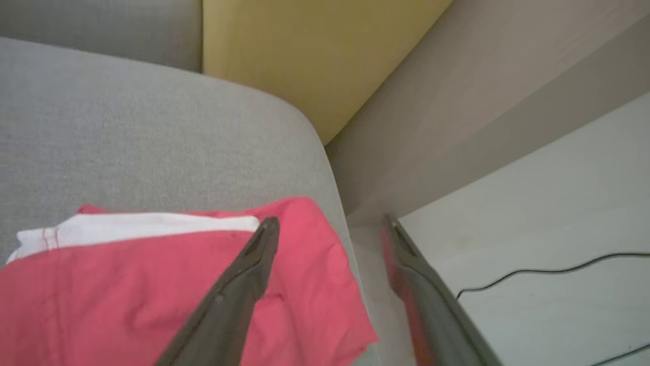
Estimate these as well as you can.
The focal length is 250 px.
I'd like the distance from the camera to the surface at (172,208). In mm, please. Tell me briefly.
Maybe 216 mm.

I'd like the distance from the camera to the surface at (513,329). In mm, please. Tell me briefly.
Maybe 555 mm.

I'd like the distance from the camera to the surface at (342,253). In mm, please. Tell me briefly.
Maybe 251 mm.

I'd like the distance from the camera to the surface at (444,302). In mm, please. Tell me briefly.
Maybe 68 mm.

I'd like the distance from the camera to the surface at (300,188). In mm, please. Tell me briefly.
Maybe 306 mm.

